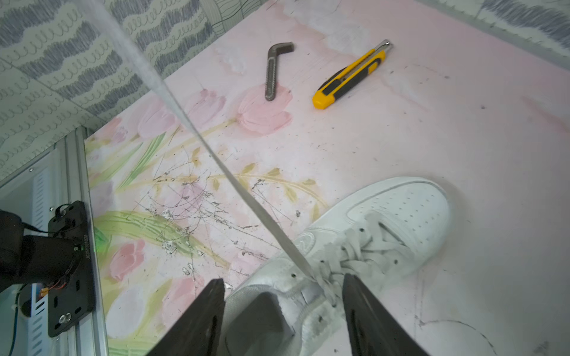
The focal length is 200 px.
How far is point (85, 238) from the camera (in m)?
0.349
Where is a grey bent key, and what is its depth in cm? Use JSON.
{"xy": [286, 47], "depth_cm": 38.7}
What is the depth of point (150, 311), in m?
0.281
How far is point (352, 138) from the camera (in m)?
0.297
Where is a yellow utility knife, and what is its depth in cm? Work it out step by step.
Pixel: (351, 74)
Edges: (313, 104), (391, 43)
Apparent span = √((391 − 313)² + (104 − 43)²) = 99 px
Physical span ≈ 15.9 cm
Distance from the camera = focal length × physical span / apparent span = 200 × 15.9 / 99 = 32.1 cm
